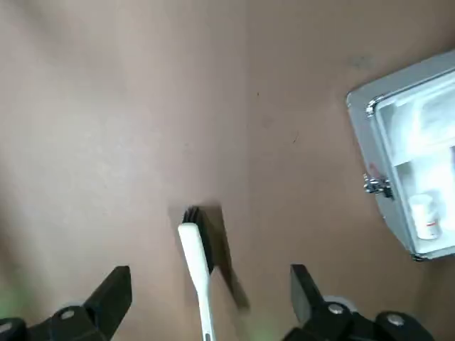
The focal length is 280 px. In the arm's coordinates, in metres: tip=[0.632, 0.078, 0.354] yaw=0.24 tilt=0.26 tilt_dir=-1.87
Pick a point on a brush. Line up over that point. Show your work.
Brush: pixel (193, 234)
Where the gripper would land: (250, 137)
Offset right in the picture ≈ -0.098 m
Offset up in the picture ≈ -0.170 m
Picture right, in the arm's axes = (cos(yaw), sin(yaw)) = (cos(0.24), sin(0.24)) = (0.971, 0.238)
Picture up, in the arm's axes = (-sin(yaw), cos(yaw)) = (-0.238, 0.971)
Move = offset right × picture right + offset up × picture up = -0.098 × (0.971, 0.238) + (-0.170) × (-0.238, 0.971) = (-0.055, -0.188) m
New position = tip + move = (0.632, 0.078) + (-0.055, -0.188) = (0.577, -0.110) m
Length of the move = √((-0.055)² + (-0.188)²) = 0.196 m
Already lined up (within 0.02 m)? 0.196 ≥ 0.02, so no
